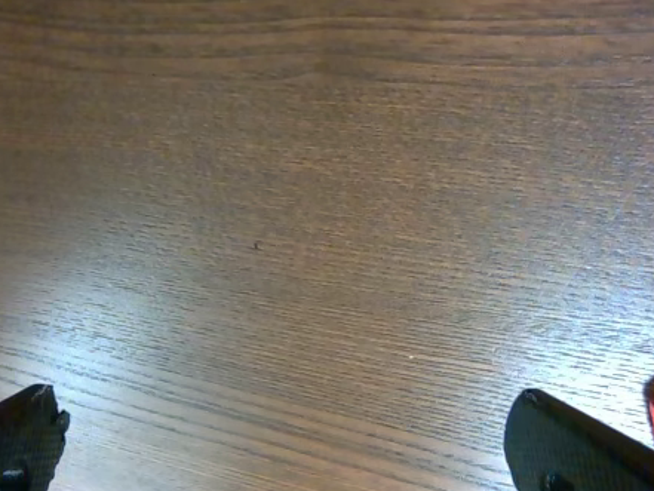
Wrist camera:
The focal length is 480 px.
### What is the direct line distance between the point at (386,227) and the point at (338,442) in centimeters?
10.3 cm

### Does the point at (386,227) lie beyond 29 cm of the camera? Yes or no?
No

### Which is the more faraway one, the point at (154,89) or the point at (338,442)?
The point at (338,442)

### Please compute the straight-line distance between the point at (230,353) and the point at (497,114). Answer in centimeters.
14.0 cm

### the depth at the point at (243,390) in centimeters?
21.5 cm

